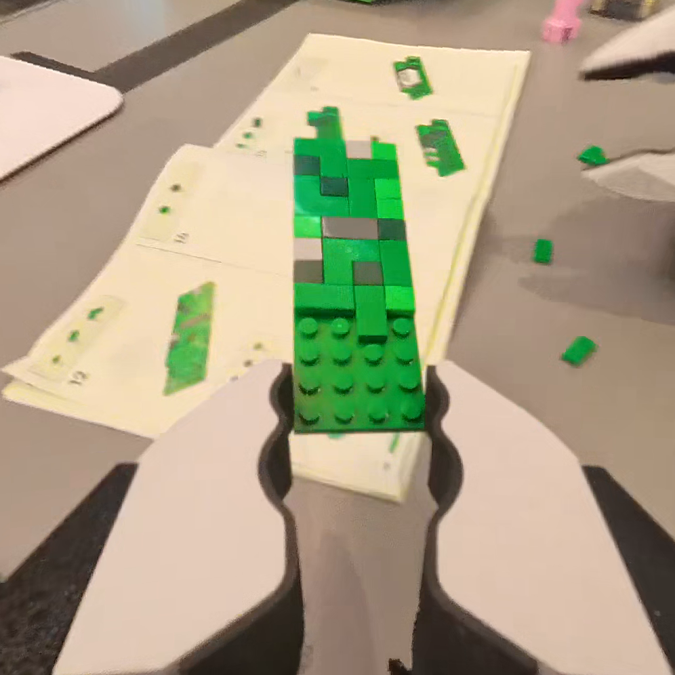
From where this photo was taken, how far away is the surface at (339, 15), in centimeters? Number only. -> 52.6
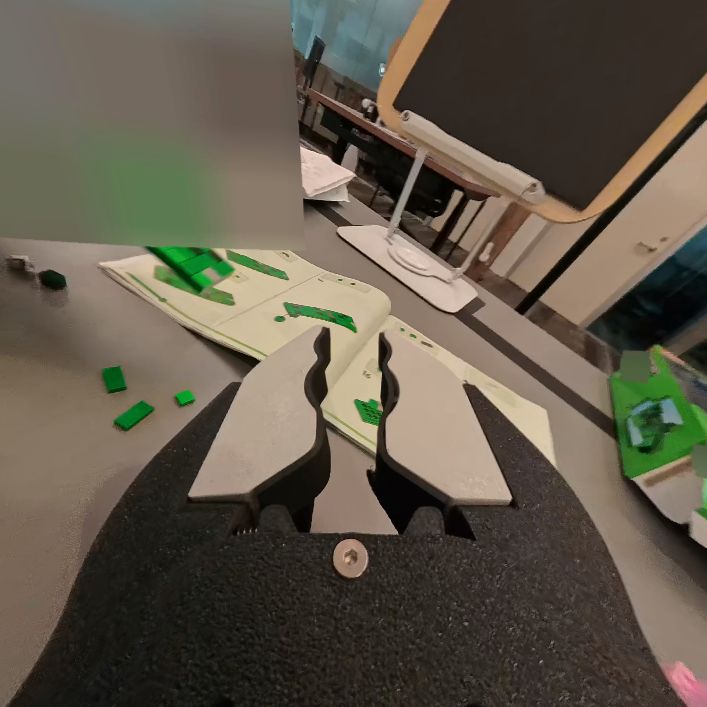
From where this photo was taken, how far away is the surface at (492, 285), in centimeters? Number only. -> 306.1
